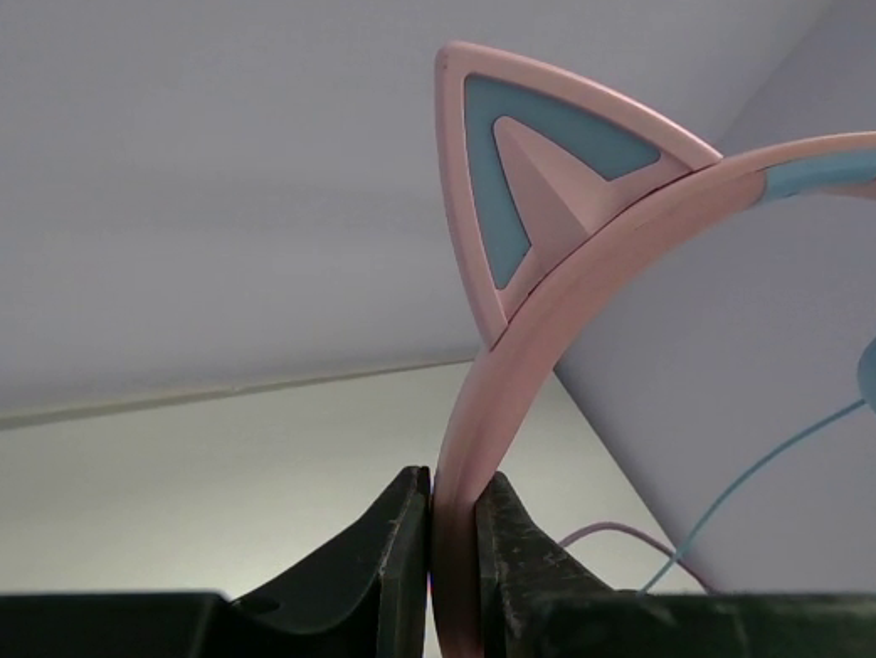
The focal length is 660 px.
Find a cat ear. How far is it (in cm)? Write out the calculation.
Pixel: (547, 153)
Endpoints: (441, 50), (591, 234)
Apparent span = √((591 - 441)² + (234 - 50)²) = 237 px
Physical span ≈ 4.1 cm
Depth = focal length × physical span / apparent span = 660 × 4.1 / 237 = 11.4 cm
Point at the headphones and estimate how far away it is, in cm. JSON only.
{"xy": [572, 187], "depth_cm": 11.8}
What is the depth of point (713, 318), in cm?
91.0
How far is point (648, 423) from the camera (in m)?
1.01
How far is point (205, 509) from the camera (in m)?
0.67
